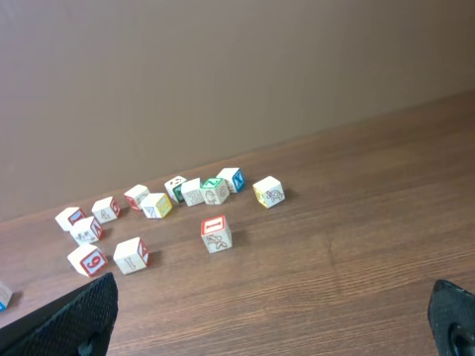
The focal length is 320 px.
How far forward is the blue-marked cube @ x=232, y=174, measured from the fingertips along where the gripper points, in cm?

About 39 cm along the axis.

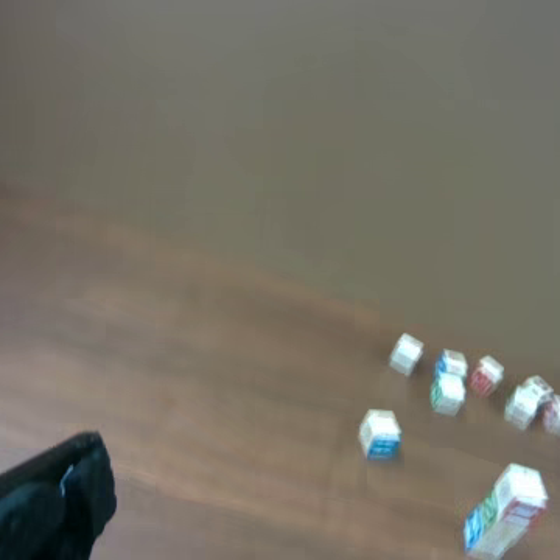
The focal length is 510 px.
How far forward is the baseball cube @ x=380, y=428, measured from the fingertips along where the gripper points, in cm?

About 33 cm along the axis.

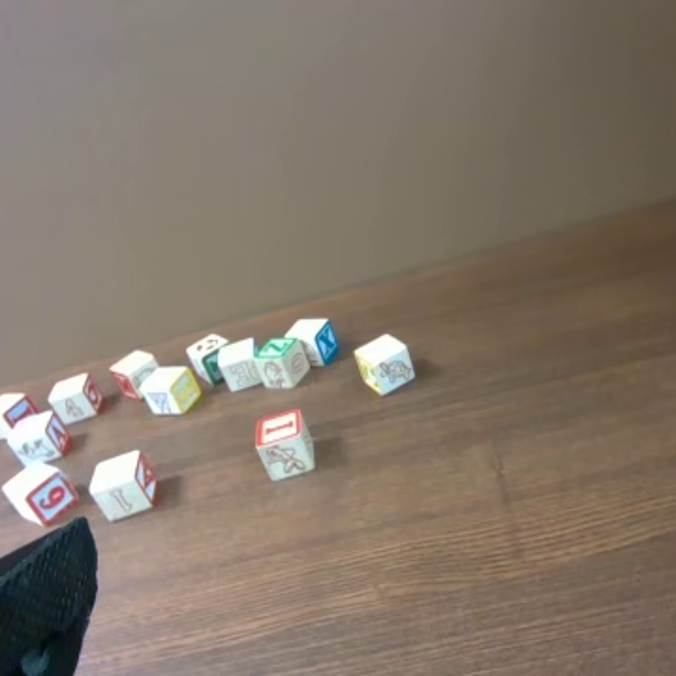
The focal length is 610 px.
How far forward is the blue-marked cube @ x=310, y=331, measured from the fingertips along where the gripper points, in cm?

About 39 cm along the axis.

